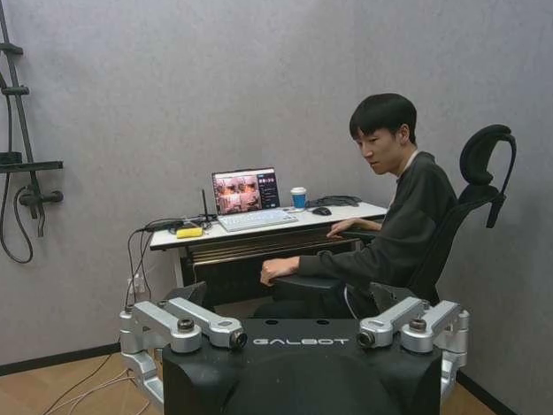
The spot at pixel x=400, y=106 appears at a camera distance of 3.5 ft.
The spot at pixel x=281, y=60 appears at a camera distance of 6.5 ft.
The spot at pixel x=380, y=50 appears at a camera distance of 6.1 ft.
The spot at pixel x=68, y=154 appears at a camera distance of 5.8 ft.
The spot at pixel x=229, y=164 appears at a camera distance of 6.5 ft.
